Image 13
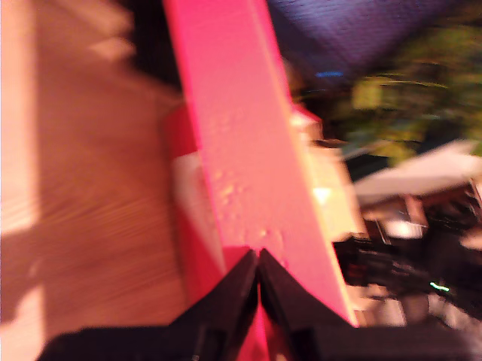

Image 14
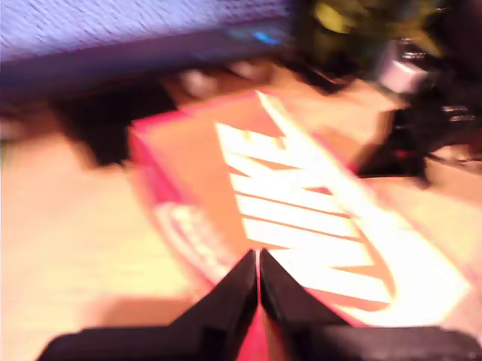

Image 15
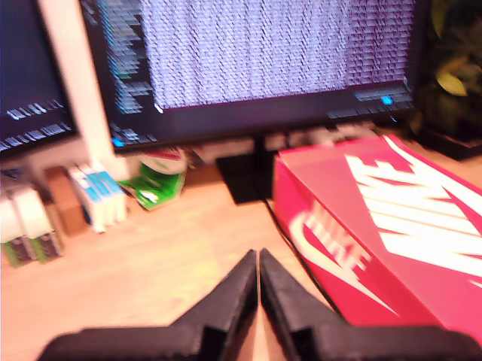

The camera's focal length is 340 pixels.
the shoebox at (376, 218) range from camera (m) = 0.387
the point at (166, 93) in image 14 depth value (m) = 0.611
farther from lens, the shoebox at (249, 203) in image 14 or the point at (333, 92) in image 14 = point at (333, 92) in image 14
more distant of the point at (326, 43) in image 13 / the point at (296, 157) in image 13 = point at (326, 43) in image 13
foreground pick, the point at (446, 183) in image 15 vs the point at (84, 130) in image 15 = point at (446, 183) in image 15
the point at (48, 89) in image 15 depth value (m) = 0.496
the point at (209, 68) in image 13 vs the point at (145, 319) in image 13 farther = point at (145, 319) in image 13
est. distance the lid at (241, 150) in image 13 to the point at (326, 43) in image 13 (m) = 0.449
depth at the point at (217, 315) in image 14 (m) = 0.085
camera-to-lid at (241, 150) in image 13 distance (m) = 0.141
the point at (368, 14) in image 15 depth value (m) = 0.540
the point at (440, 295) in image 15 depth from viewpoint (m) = 0.293
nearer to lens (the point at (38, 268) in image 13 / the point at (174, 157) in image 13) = point at (38, 268) in image 13
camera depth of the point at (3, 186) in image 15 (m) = 0.559
